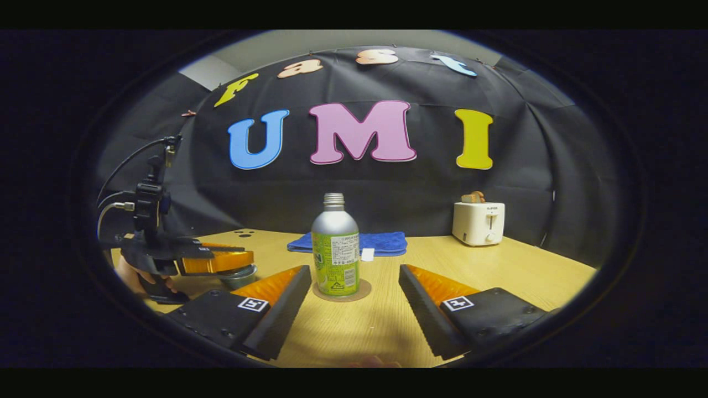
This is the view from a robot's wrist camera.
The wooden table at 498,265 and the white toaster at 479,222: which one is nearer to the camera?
wooden table
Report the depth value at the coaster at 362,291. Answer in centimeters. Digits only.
26.7
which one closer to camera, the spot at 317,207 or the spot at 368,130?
spot at 368,130
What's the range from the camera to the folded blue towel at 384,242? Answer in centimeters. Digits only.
50.2
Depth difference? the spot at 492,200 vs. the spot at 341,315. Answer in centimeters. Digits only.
32.4
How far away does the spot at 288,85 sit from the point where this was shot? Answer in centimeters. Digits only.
54.9
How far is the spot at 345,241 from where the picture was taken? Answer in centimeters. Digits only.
23.3
